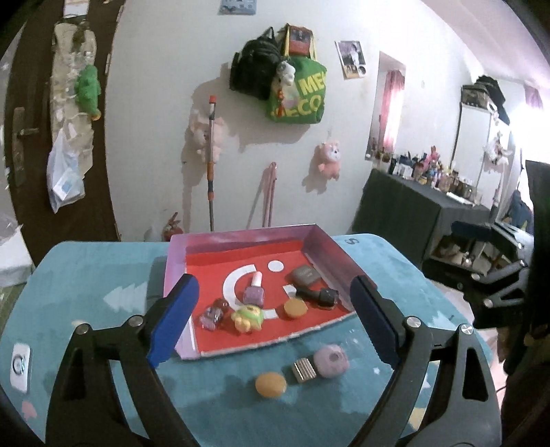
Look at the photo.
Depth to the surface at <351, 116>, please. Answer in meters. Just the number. 1.250
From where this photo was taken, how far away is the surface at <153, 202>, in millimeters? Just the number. 1196
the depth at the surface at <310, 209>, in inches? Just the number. 59.7
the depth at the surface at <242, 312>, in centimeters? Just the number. 28.0
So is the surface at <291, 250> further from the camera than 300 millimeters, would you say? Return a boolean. true
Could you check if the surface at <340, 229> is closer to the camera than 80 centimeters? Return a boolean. false
